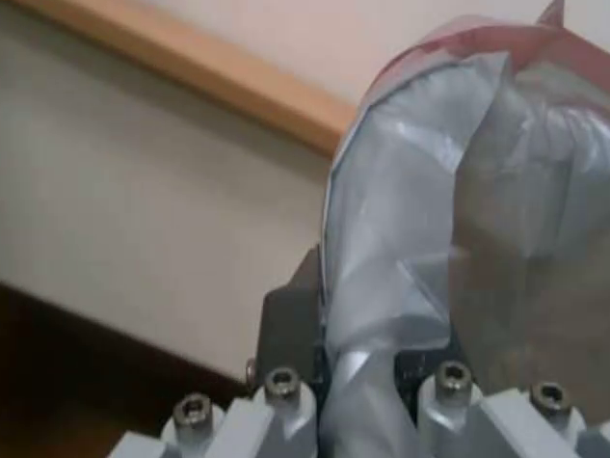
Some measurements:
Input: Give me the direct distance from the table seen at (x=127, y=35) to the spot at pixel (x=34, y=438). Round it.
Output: About 0.42 metres
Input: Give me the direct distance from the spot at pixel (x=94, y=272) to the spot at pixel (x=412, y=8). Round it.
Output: About 0.44 metres
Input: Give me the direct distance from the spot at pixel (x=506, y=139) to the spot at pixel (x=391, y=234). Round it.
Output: About 0.04 metres
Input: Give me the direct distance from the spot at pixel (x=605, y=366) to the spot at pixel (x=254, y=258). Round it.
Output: About 0.23 metres
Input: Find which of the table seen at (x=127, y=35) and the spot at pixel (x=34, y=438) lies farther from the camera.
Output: The spot at pixel (x=34, y=438)
